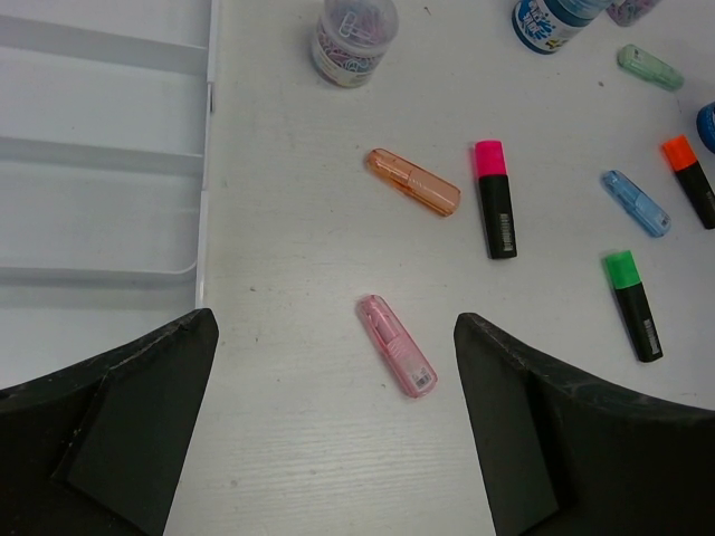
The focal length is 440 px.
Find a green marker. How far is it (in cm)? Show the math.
Pixel: (621, 268)
Edge pixels: (617, 254), (652, 361)
Apparent size = sqrt((652 - 617)^2 + (361 - 254)^2) = 113 px
Real size: about 10.4 cm
Depth = focal length * real size / apparent size = 440 * 10.4 / 113 = 40.5 cm
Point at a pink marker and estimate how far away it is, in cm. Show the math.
Pixel: (416, 374)
Edge pixels: (366, 297), (426, 392)
Apparent size = sqrt((426 - 366)^2 + (392 - 297)^2) = 112 px
Real size: about 8.4 cm
Depth = focal length * real size / apparent size = 440 * 8.4 / 112 = 33.0 cm
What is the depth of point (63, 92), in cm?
29.9
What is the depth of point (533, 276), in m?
0.391
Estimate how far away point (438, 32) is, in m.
0.408
